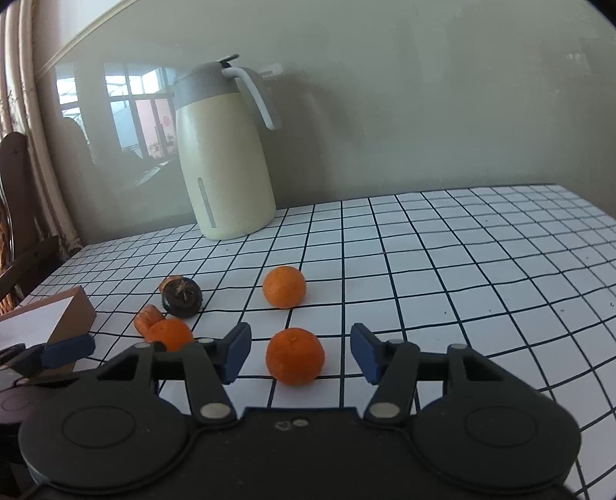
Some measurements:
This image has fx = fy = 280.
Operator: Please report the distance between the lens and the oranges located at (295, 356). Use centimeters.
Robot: Approximately 16.4 centimeters.
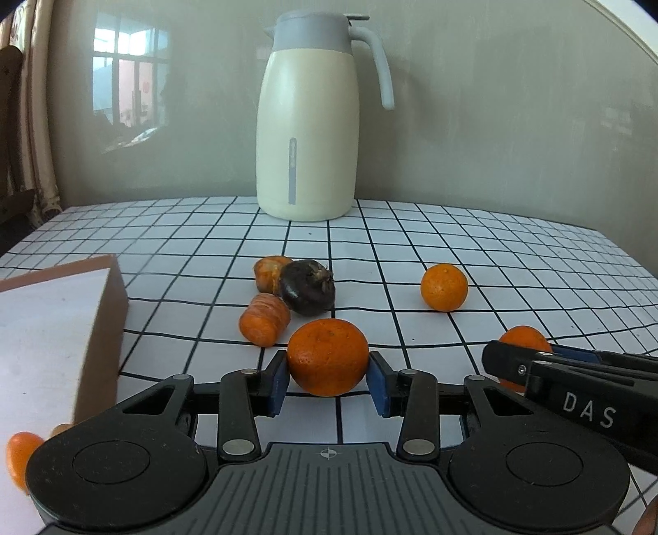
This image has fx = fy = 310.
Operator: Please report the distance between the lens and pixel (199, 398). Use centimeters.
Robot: Approximately 8.8 centimeters.
